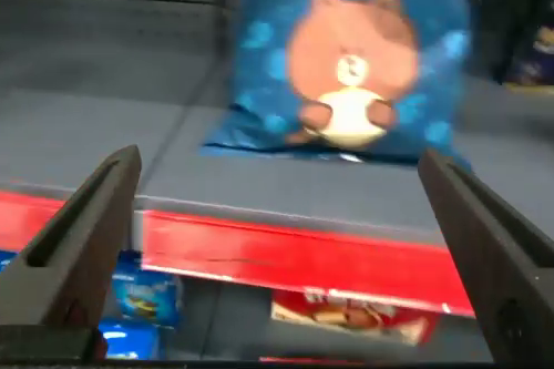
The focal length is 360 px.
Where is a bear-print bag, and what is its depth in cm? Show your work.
Position in the image: (352, 41)
Endpoints: (234, 61), (461, 66)
Span in the image = sqrt((461 - 234)^2 + (66 - 61)^2) = 227 px
Actual span ≈ 17.0 cm
Distance from the camera = focal length * actual span / span in the image = 360 * 17.0 / 227 = 27.0 cm
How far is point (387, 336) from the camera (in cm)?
60.9
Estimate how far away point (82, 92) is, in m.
0.376
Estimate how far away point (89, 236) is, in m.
0.083
